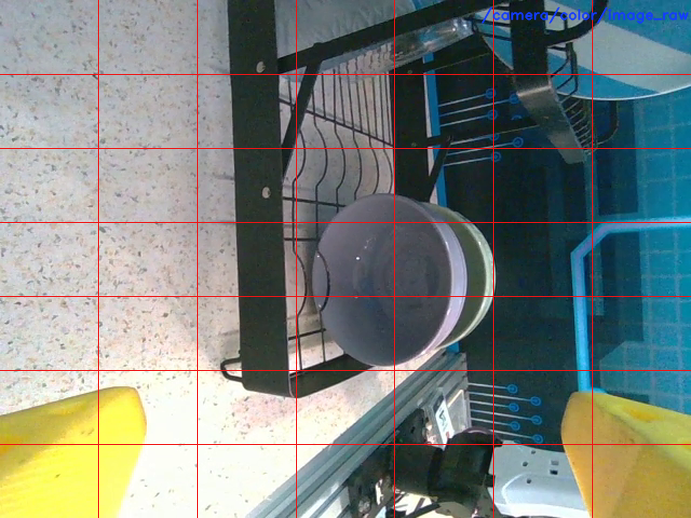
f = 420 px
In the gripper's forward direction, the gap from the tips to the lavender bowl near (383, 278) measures 30.6 cm.
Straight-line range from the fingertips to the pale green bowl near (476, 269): 32.7 cm.
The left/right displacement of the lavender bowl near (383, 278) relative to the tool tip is 3.2 cm to the right.
